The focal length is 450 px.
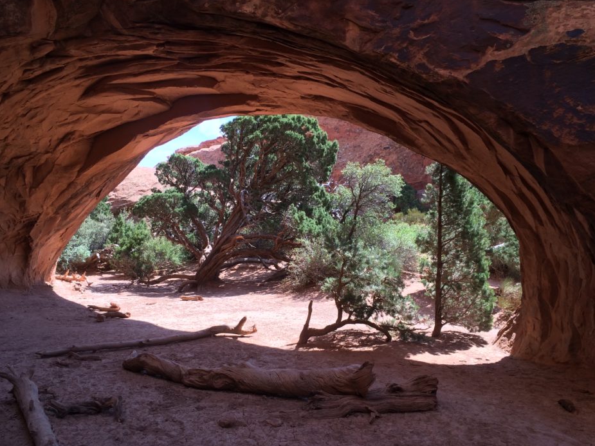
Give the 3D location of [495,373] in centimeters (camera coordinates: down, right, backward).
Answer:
(201, 263, -593)

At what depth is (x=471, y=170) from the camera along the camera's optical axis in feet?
21.3

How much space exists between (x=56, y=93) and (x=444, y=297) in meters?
7.50

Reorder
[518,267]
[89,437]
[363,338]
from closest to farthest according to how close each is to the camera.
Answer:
1. [89,437]
2. [363,338]
3. [518,267]

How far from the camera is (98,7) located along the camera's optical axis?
16.2 ft

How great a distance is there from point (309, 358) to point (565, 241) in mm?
3707

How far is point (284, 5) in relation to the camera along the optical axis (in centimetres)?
430

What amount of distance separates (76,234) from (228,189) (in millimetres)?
8505

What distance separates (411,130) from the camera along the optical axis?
6.48 m

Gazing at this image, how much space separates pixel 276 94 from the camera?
7.38m

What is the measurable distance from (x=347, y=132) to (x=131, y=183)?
2019cm

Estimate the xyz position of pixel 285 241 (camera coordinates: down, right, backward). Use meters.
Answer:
(0.70, -0.45, -16.47)

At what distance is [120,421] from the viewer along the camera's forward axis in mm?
3631

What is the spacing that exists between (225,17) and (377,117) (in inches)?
121

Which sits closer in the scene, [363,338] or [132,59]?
[132,59]

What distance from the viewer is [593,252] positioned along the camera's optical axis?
438cm

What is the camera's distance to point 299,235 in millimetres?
15281

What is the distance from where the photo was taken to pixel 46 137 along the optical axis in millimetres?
8115

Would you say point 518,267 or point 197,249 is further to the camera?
point 197,249

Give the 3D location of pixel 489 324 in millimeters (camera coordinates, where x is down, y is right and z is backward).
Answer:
(1928, 3646, -8486)

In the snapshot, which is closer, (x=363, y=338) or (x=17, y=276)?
(x=363, y=338)

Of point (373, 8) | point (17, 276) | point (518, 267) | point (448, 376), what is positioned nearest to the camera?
point (373, 8)

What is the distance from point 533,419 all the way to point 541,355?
2343 mm
